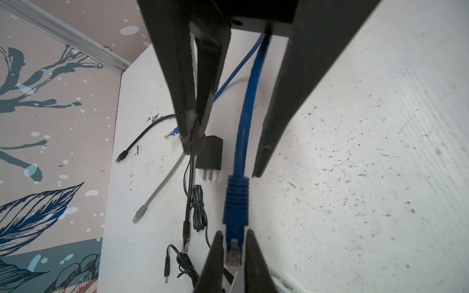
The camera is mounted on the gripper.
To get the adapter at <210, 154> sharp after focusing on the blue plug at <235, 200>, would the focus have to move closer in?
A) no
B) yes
A
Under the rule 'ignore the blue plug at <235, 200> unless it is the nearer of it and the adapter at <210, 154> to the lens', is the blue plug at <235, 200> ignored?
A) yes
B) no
B
